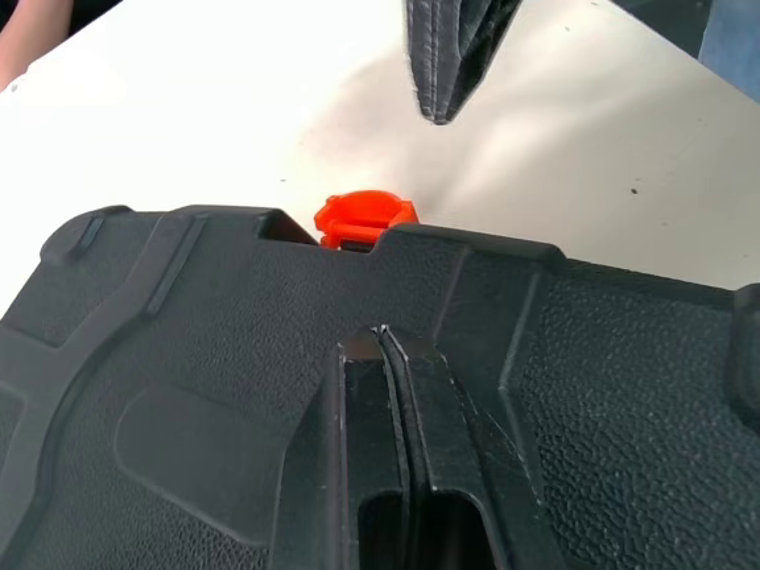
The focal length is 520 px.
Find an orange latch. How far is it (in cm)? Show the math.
Pixel: (351, 218)
Edges: (315, 224), (415, 211)
Span in the image = √((415 − 315)² + (224 − 211)²) = 101 px
True span ≈ 2.9 cm
Depth = focal length × true span / span in the image = 520 × 2.9 / 101 = 14.9 cm
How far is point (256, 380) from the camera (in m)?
0.121
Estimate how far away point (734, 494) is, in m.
0.083
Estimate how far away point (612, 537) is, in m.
0.085
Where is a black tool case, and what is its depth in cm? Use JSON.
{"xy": [224, 422], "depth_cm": 11.7}
